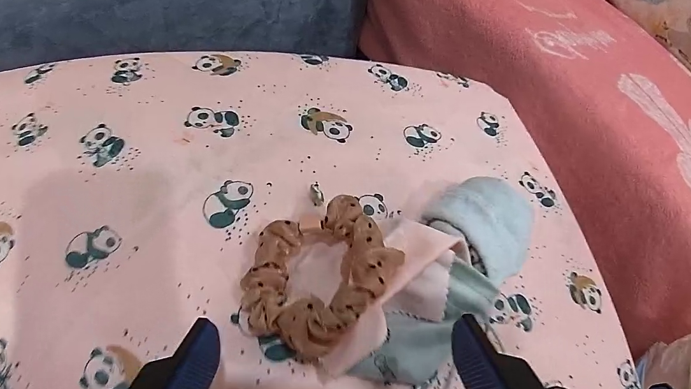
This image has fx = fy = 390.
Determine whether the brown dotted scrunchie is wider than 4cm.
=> Yes.
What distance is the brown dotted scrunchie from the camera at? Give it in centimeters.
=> 15.2cm.
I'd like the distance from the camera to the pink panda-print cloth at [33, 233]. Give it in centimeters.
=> 16.9cm.
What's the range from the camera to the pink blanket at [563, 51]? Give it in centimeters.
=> 35.5cm.
